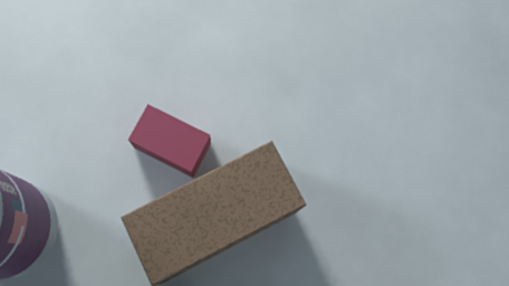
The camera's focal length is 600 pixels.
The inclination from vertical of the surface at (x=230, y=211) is 90 degrees.
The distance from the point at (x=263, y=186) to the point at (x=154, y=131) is 7.0 cm.
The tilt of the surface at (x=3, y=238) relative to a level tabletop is 90 degrees.
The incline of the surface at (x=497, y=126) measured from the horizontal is 0 degrees.
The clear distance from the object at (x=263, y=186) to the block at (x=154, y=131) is 0.8 cm.
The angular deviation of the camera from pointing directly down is 12 degrees.
